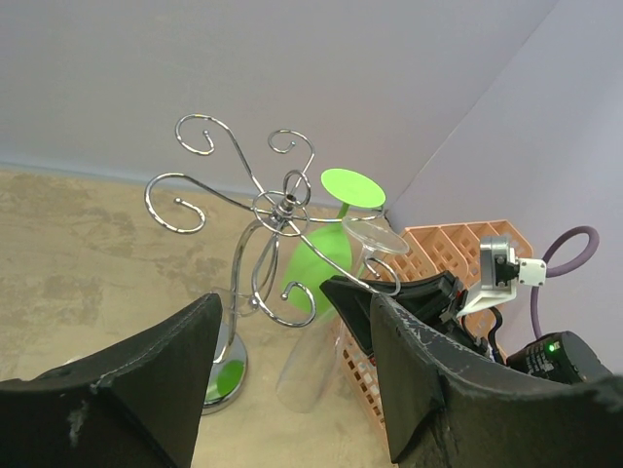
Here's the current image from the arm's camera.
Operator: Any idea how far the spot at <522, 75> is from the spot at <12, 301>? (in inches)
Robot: 39.9 inches
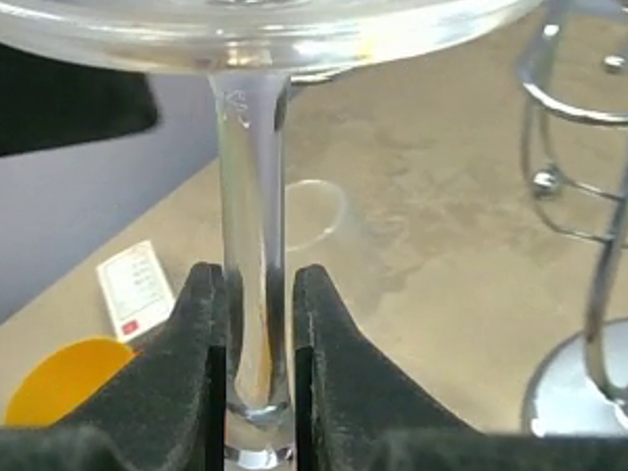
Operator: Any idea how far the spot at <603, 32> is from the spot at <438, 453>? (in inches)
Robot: 33.2 inches
